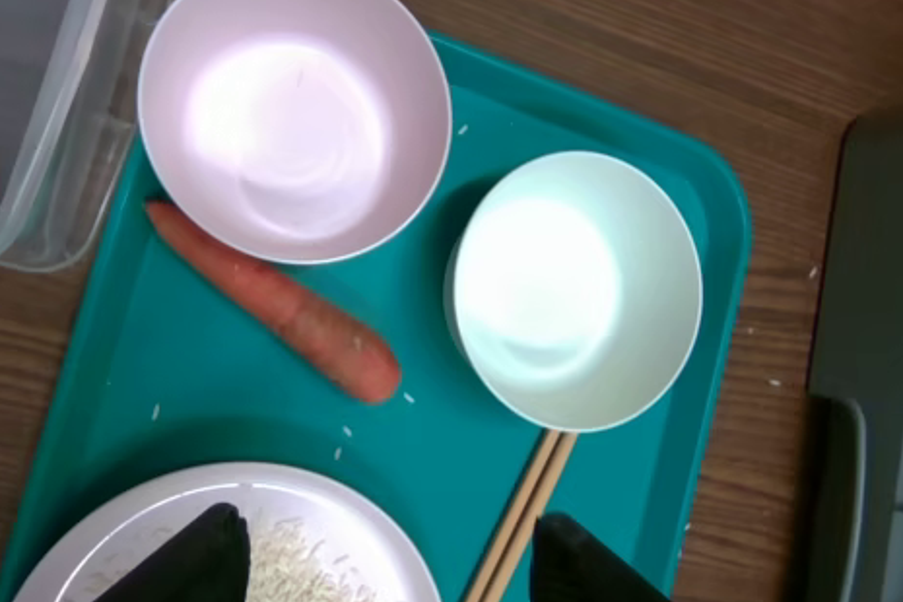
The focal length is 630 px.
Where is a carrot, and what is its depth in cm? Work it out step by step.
Location: (336, 342)
Edges: (160, 202), (395, 390)
Span in pixels = √((395 − 160)² + (390 − 202)²) = 301 px
True span ≈ 12.6 cm
Depth = focal length × true span ÷ span in pixels = 630 × 12.6 ÷ 301 = 26.4 cm
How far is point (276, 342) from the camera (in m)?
0.282
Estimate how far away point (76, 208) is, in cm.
25.8
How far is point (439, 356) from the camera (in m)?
0.301
